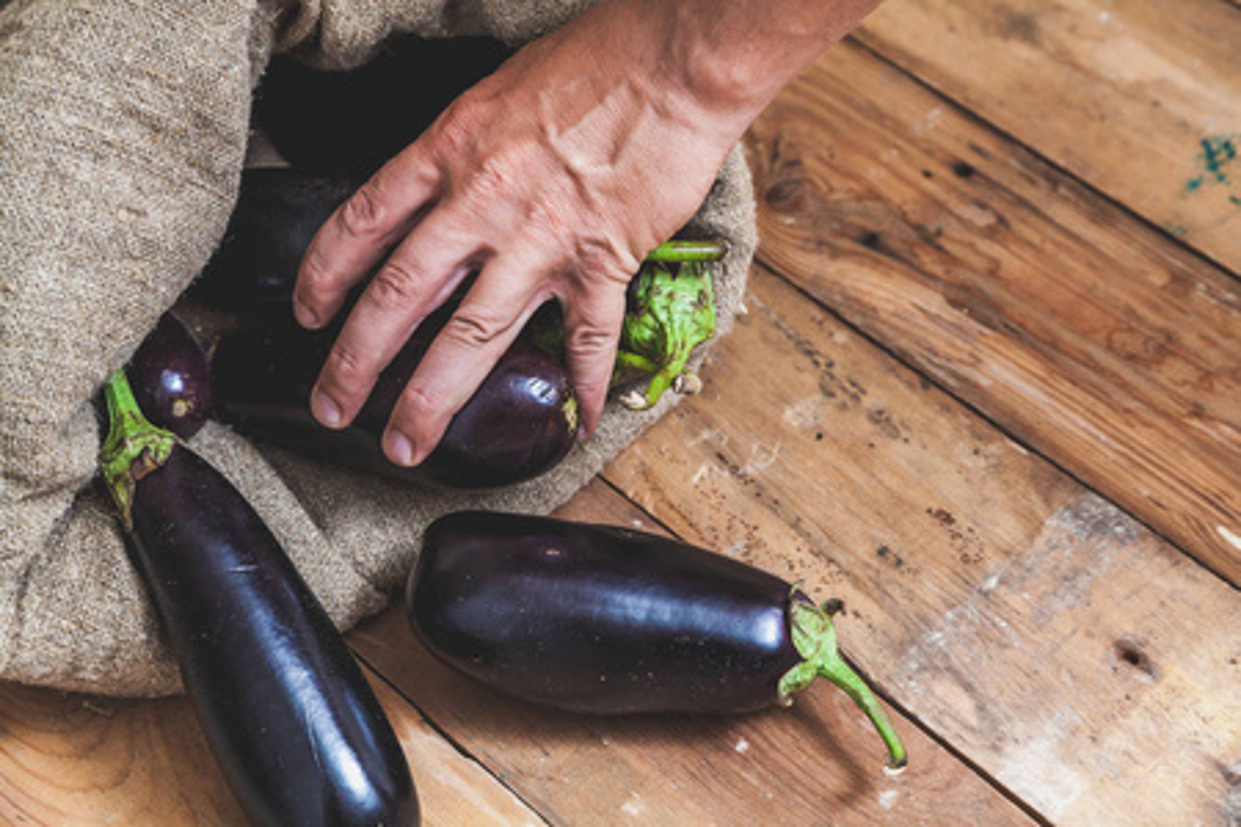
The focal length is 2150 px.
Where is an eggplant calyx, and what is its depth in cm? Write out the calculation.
Position in the image: (834, 668)
Edges: (790, 596), (903, 767)
Size in the image = sqrt((903 - 790)^2 + (767 - 596)^2) = 205 px
Real size ≈ 8.0 cm
Depth = focal length * real size / size in the image = 2150 * 8.0 / 205 = 83.9 cm
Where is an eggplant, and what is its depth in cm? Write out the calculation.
Position in the image: (621, 621)
Edges: (412, 577), (886, 715)
Size in the image = sqrt((886 - 412)^2 + (715 - 577)^2) = 494 px
Real size ≈ 18.9 cm
Depth = focal length * real size / size in the image = 2150 * 18.9 / 494 = 82.3 cm
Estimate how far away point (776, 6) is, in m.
0.830
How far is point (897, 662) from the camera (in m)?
0.886
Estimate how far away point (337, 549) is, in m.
0.868
